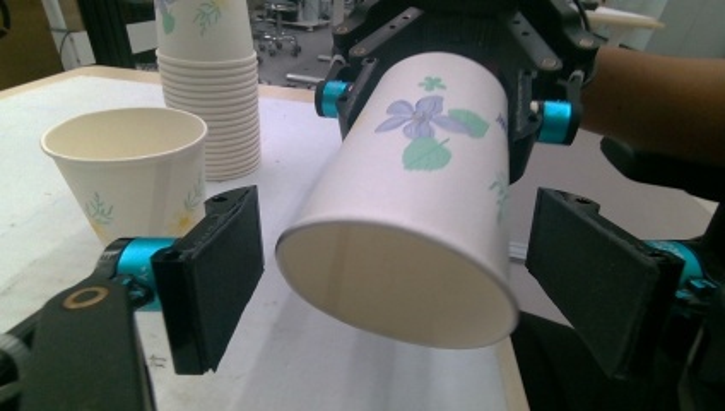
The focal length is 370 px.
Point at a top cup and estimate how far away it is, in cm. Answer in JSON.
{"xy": [202, 26], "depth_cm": 24.9}
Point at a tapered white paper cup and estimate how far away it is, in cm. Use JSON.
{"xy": [394, 244], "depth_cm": 8.3}
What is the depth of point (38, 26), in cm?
185.5
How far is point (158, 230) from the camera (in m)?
0.193
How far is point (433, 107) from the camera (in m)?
0.110
